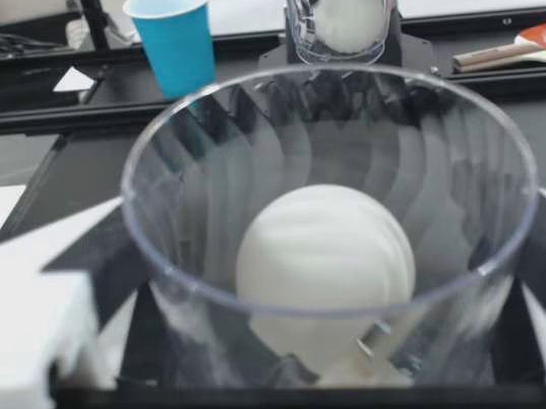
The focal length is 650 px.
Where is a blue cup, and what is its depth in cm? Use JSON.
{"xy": [168, 13], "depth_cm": 67.0}
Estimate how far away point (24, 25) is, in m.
2.23
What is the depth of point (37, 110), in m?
0.74
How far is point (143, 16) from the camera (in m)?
0.67
